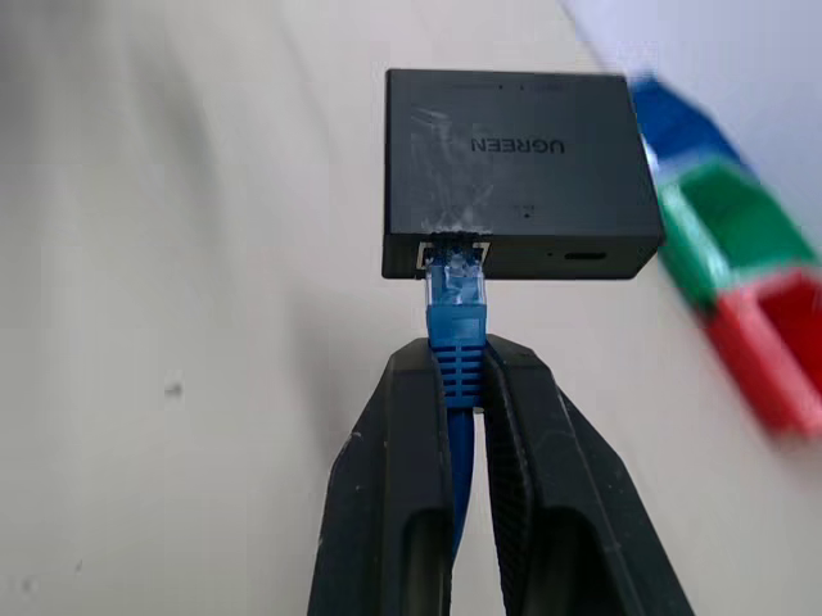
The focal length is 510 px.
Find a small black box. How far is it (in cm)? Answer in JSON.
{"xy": [523, 166], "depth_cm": 9.8}
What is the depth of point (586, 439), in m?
0.069
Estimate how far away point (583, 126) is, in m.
0.103
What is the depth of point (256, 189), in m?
0.218
